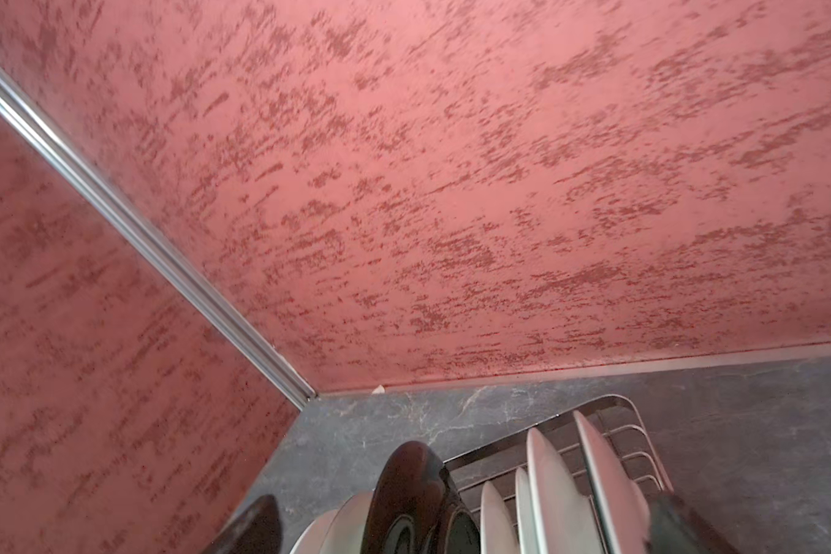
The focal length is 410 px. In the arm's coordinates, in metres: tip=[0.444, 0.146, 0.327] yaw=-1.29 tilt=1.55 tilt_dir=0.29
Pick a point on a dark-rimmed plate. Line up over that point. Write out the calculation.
Dark-rimmed plate: pixel (406, 519)
Going straight down, the gripper lands: below the image
Error right in the image ≈ -0.093 m
Error up in the image ≈ 0.092 m
Image right, in the arm's axes = (cos(yaw), sin(yaw)) = (cos(-1.29), sin(-1.29)) = (0.277, -0.961)
Image up, in the arm's axes = (-sin(yaw), cos(yaw)) = (0.961, 0.277)
Move = error right × image right + error up × image up = -0.093 × (0.277, -0.961) + 0.092 × (0.961, 0.277) = (0.063, 0.115) m
Goal = tip + move = (0.444, 0.146) + (0.063, 0.115) = (0.507, 0.261) m
Length of the move = √(0.063² + 0.115²) = 0.131 m
Lined up before the move (within 0.02 m)? 0.131 ≥ 0.02, so no
